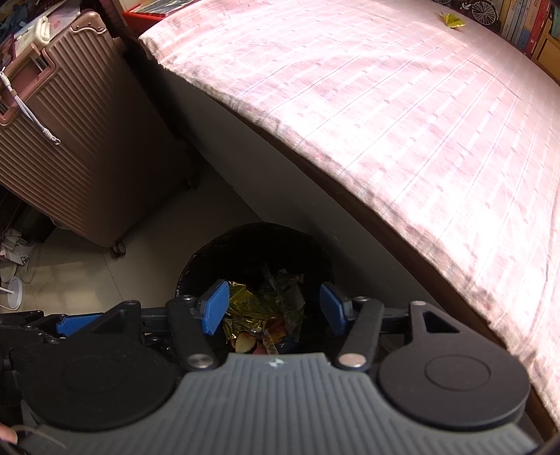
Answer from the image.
What distance is there between point [410, 74] and the pink checked bedsheet located at [385, 122]? Give it in m. about 0.095 m
Any idea how far point [364, 249] is from point [241, 310]? Give it in m. about 0.306 m
Give the depth of the pink checked bedsheet located at [385, 122] relative to the camera. Give it in m. about 0.208 m
Give an estimate of the distance between point [90, 196] and point [449, 165]. Give it in m. about 0.873 m
